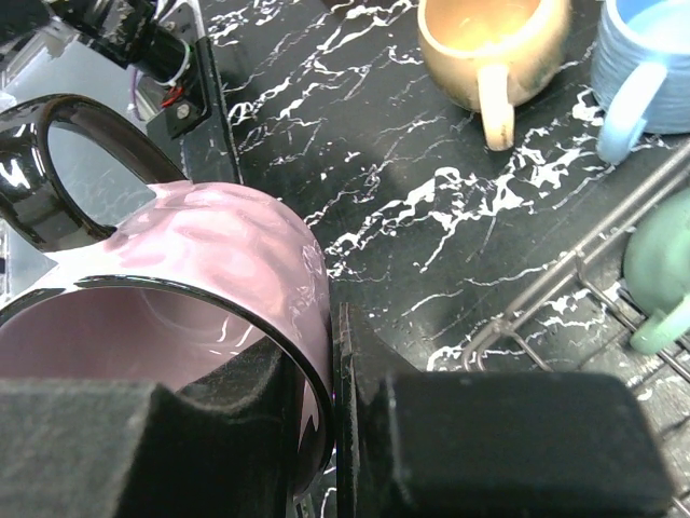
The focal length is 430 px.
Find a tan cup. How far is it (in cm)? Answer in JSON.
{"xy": [492, 53], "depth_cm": 26.2}
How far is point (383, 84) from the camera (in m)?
0.402
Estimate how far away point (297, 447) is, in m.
0.109
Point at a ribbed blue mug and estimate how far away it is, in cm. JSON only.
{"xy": [640, 62], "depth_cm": 23.4}
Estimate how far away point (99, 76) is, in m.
0.668
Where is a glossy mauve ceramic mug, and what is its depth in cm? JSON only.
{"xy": [214, 270], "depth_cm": 9.7}
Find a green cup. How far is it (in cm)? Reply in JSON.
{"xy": [658, 254], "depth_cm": 22.9}
